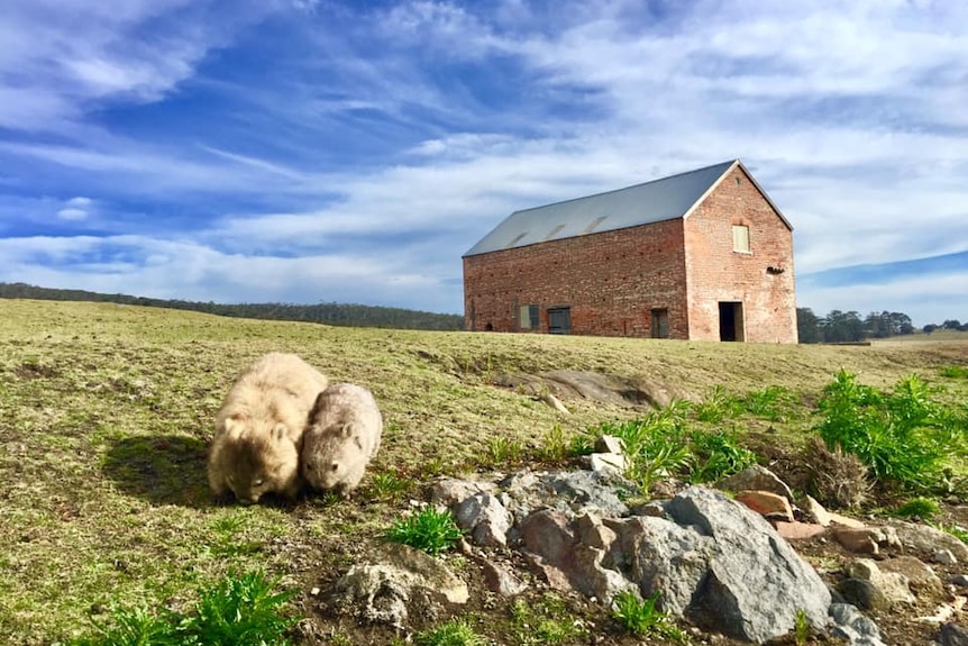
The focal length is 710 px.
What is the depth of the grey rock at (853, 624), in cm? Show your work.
Opposite edges: (831, 604), (885, 645)
True size ≈ 42.6 cm
Size in pixels = sqrt((885 - 831)^2 + (645 - 604)^2) = 68 px
Depth = focal length * true size / size in pixels = 710 * 42.6 / 68 = 444.8 cm
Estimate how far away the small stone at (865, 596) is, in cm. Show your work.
Opposite edges: (840, 582), (890, 607)
True size ≈ 37.2 cm
Size in pixels = sqrt((890 - 840)^2 + (607 - 582)^2) = 56 px
Depth = focal length * true size / size in pixels = 710 * 37.2 / 56 = 471.6 cm
